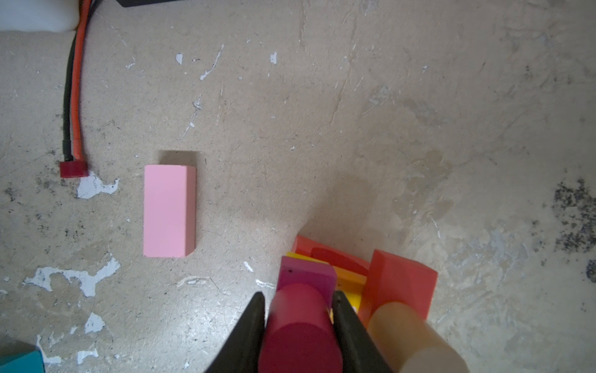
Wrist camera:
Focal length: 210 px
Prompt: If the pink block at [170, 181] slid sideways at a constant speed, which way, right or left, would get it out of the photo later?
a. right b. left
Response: a. right

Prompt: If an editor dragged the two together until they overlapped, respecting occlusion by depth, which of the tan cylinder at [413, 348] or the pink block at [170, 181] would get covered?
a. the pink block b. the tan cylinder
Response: a. the pink block

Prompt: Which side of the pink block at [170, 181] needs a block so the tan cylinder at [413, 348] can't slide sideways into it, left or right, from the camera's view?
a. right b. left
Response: a. right

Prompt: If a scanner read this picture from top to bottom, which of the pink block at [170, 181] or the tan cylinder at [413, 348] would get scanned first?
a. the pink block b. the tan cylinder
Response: a. the pink block

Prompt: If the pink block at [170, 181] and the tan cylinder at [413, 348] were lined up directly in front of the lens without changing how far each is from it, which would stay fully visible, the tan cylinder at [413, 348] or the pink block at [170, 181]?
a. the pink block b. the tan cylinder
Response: b. the tan cylinder

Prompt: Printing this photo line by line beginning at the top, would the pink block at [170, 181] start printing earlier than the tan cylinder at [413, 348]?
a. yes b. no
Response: a. yes

